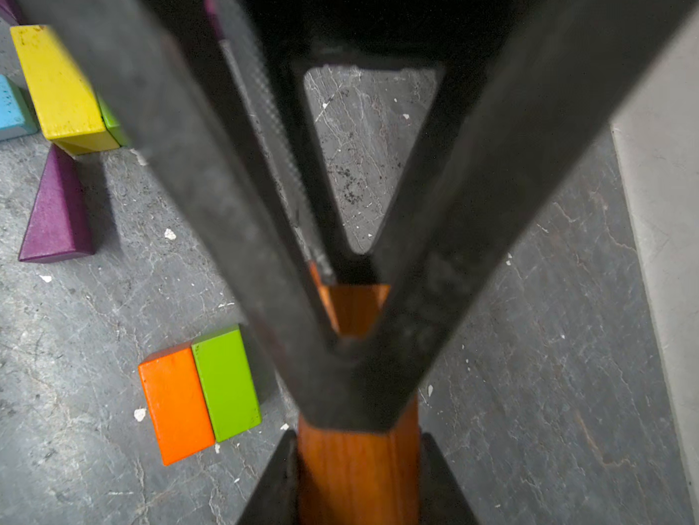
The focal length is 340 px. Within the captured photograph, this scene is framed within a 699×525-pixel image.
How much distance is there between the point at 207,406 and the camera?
0.213m

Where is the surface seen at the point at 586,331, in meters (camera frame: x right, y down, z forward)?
(0.273, 0.073, 0.375)

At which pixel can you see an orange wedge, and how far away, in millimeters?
[356,454], 79 millimeters

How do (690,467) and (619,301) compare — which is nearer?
(619,301)

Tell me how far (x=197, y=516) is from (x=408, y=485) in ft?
0.741

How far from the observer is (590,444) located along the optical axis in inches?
14.62

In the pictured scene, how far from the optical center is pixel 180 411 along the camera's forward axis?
0.683 ft

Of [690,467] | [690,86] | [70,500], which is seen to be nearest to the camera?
[70,500]

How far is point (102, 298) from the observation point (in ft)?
0.728

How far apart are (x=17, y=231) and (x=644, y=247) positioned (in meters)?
0.620

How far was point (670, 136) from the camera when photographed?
379 millimetres

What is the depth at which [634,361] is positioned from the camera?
1.318 ft

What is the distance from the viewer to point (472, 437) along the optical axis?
315 mm

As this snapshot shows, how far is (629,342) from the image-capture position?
400 millimetres

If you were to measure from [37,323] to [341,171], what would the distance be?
218mm

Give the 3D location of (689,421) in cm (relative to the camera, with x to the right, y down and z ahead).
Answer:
(46.5, 20.1, 44.1)

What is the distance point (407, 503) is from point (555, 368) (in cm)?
35.3

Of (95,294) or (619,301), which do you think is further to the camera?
(619,301)
